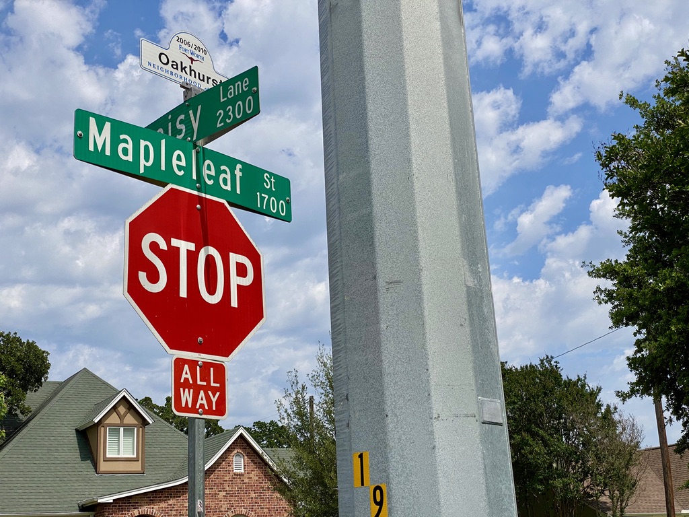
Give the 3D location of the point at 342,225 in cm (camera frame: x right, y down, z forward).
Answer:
(0, -10, 211)

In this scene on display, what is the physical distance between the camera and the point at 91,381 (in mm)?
29359

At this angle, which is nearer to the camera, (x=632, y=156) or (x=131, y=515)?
(x=632, y=156)

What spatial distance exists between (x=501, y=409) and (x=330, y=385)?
21.2m

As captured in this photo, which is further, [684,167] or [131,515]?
[131,515]

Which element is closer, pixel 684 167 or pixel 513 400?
pixel 684 167

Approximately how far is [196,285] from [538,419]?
113 feet

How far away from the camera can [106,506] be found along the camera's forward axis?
80.0ft

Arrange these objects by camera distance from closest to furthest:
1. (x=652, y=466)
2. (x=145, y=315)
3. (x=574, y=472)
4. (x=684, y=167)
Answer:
(x=145, y=315)
(x=684, y=167)
(x=574, y=472)
(x=652, y=466)

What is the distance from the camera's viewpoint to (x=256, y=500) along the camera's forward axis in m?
28.3

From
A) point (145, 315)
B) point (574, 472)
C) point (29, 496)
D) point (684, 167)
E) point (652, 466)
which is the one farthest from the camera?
point (652, 466)

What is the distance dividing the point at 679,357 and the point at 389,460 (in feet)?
54.9

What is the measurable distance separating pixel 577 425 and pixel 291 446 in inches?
664

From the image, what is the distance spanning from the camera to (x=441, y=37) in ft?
7.31

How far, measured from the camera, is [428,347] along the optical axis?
74.2 inches

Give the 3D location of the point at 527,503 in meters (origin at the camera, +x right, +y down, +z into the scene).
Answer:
(9.72, 13.00, 37.62)

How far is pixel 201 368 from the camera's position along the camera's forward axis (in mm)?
3496

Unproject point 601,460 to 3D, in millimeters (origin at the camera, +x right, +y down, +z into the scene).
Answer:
(12063, 9477, 33281)

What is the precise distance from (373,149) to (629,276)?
17226mm

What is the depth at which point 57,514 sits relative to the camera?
77.9 ft

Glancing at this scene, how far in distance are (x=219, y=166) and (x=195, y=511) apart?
204 centimetres

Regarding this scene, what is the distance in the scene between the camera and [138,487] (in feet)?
83.5

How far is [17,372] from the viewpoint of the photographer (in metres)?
28.4
